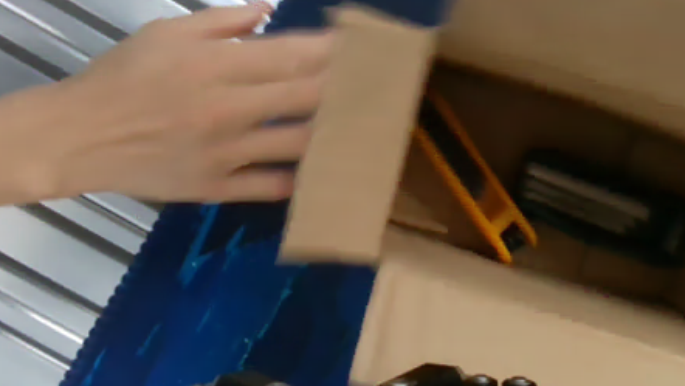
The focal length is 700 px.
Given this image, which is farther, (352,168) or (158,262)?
(158,262)

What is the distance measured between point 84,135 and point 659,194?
332 mm

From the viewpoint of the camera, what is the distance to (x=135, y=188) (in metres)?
0.35

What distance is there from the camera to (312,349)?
454 mm

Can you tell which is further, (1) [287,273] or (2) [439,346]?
(1) [287,273]

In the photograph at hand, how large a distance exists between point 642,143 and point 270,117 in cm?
24.3

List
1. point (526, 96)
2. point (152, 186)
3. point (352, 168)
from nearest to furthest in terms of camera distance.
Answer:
1. point (352, 168)
2. point (152, 186)
3. point (526, 96)

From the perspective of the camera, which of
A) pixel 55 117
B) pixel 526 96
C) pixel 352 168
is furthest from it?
pixel 526 96

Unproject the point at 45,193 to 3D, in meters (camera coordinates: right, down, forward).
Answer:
(-0.140, 0.000, 0.332)

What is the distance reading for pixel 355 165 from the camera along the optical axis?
0.29 metres

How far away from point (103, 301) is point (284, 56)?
216 mm

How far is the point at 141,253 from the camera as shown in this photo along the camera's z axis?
44.6 centimetres

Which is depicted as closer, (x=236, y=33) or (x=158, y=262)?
(x=236, y=33)

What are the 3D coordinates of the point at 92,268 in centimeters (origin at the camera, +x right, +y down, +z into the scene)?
(-15.9, 4.8, 44.6)

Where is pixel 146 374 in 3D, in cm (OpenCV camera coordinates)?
(-12.6, 11.7, 45.2)

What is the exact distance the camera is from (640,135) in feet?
1.44

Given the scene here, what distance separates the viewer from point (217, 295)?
0.45m

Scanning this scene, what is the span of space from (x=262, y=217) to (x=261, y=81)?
0.431 feet

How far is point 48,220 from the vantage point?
44.3cm

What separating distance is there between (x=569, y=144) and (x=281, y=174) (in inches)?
7.50

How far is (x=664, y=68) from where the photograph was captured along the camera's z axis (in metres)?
0.29

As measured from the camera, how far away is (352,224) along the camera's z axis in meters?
0.29

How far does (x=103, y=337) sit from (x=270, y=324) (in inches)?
4.22
